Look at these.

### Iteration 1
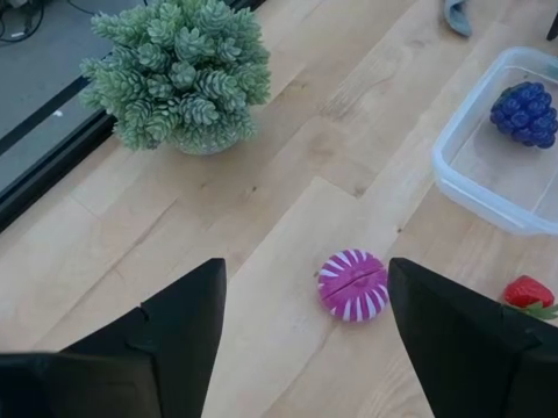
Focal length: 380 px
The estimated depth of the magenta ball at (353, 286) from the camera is 10.8 inches.
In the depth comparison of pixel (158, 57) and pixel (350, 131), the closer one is pixel (158, 57).
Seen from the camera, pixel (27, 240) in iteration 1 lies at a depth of 13.7 inches.

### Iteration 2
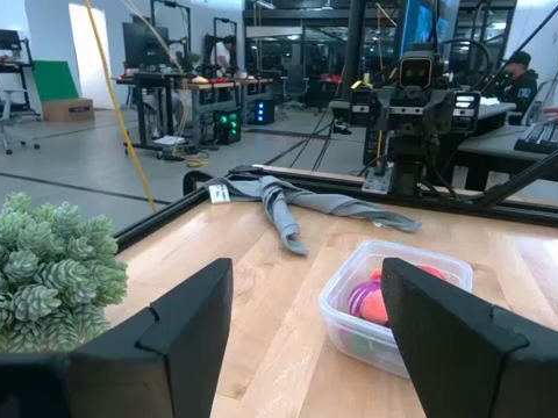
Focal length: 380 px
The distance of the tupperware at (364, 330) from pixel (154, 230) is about 14.9 inches.
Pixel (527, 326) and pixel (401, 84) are 22.5 inches apart.
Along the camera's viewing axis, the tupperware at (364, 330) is 12.1 inches out.
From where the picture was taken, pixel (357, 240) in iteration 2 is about 22.5 inches away.
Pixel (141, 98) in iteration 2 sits 163.3 inches from the camera.
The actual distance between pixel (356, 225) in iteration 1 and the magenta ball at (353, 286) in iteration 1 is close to 3.0 inches.
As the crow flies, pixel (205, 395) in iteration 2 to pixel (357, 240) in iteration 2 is 20.1 inches.
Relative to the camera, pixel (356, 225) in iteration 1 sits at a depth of 13.3 inches.
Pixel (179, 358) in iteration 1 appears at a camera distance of 2.7 inches.
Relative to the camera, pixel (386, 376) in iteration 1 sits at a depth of 11.0 inches.
